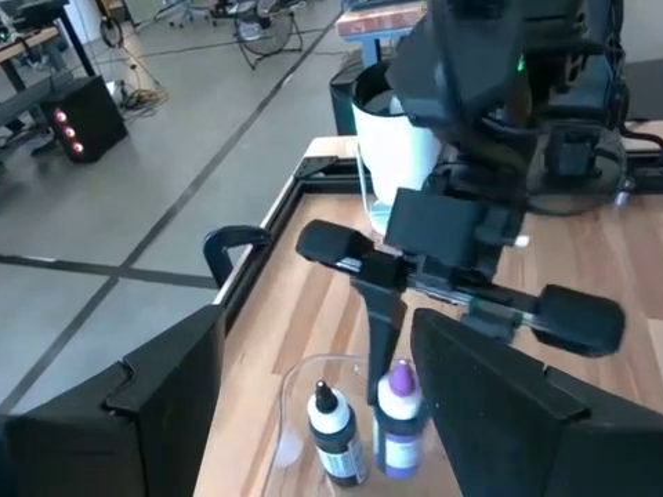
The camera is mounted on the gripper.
Q: Determine the axial distance between the fingertips and the purple-tipped bottle near <398, 427>. (Unit: m) No need to be exact.
A: ~0.12 metres.
Q: distance left right from fingers to the purple-tipped bottle near <398, 427>? (Unit: m) No need to be exact.
A: Right: 0.06 metres.
